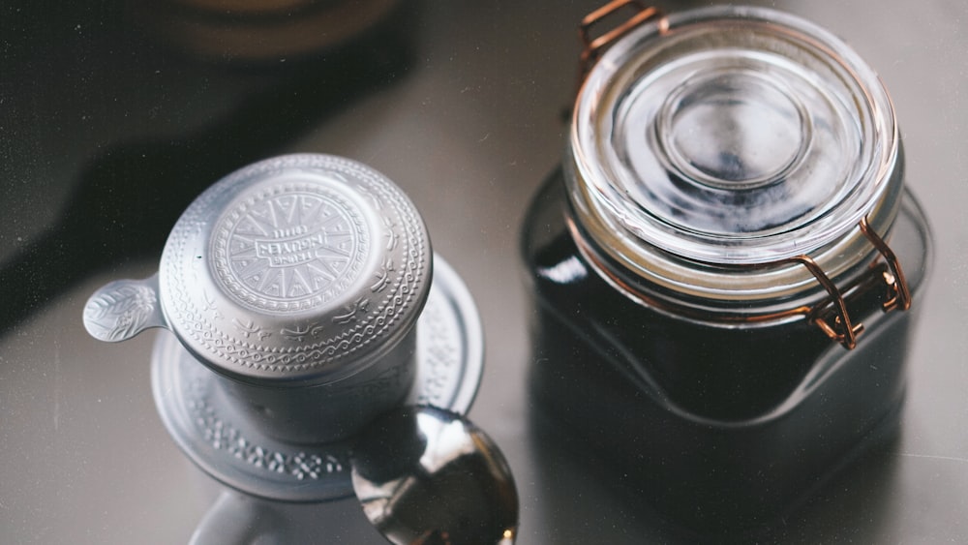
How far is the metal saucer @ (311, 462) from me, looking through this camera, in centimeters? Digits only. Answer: 44.5
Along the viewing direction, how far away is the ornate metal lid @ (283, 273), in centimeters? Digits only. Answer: 40.4
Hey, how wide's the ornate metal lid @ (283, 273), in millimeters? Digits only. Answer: 59
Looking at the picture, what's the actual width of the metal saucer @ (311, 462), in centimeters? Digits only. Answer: 9.2
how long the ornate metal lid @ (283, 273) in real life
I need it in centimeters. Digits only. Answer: 9.1
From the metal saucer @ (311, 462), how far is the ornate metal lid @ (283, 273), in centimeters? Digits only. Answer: 6.8
